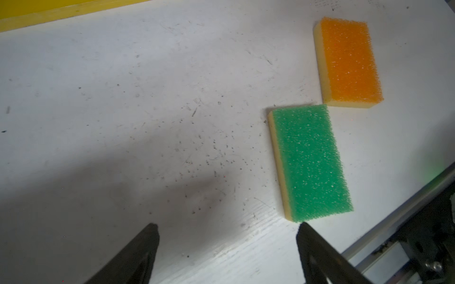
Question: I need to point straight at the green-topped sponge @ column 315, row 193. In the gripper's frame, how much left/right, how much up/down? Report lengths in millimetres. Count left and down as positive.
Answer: [-92, 35]

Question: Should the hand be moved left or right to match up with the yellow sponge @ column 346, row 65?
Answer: right

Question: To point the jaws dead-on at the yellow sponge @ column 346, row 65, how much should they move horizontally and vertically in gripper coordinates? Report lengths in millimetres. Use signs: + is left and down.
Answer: [-156, -74]

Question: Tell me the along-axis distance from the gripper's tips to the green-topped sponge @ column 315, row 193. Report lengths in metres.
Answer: 0.062

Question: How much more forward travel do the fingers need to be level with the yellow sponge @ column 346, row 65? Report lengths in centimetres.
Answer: 16.3

